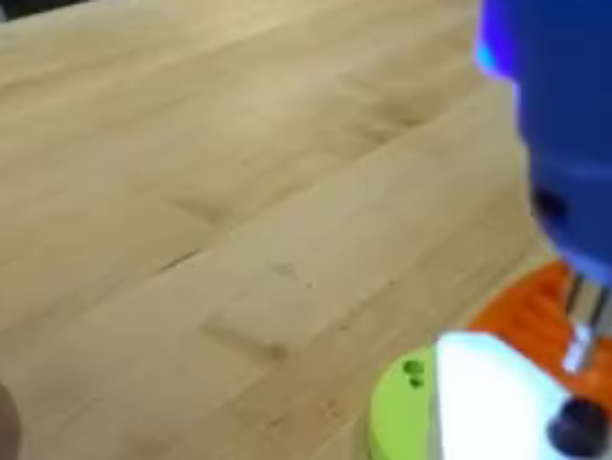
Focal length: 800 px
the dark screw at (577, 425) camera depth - 9 centimeters
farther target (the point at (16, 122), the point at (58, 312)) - The point at (16, 122)
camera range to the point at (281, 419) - 35 centimeters
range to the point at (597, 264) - 10 centimeters
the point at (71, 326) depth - 39 centimeters
